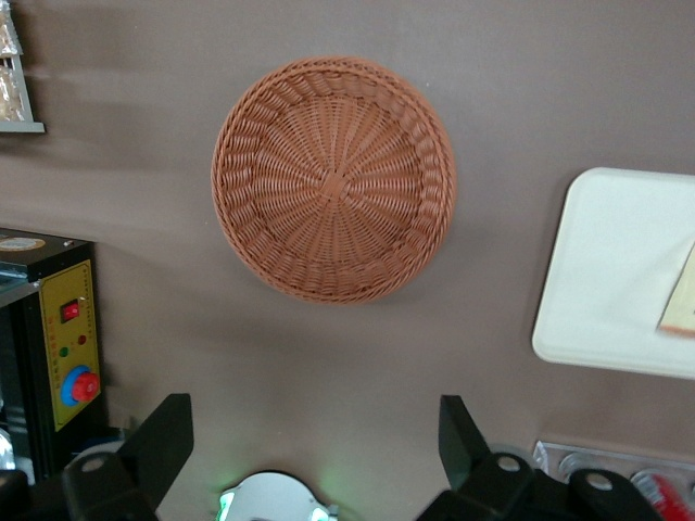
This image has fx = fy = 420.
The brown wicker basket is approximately 289mm in width.
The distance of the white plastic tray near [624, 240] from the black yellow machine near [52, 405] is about 791mm.
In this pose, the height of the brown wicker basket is 59mm.
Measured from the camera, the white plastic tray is 534mm away.
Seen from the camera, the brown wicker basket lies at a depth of 536mm.
